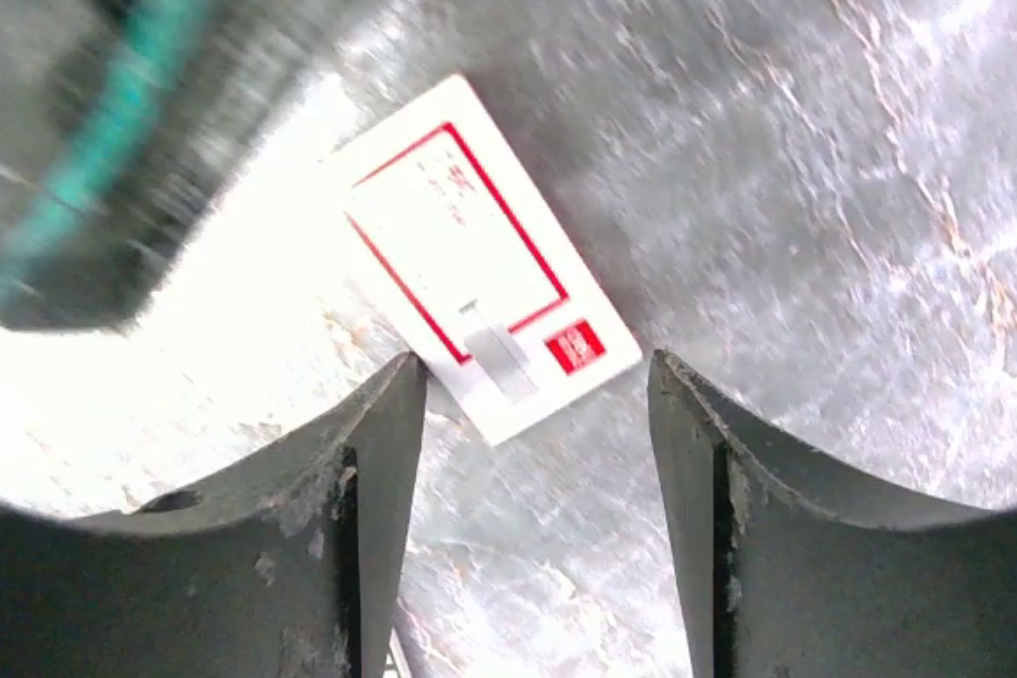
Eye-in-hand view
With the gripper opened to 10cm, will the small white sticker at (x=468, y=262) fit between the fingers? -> Yes.
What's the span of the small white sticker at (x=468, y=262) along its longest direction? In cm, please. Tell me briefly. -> 7.4cm, roughly.
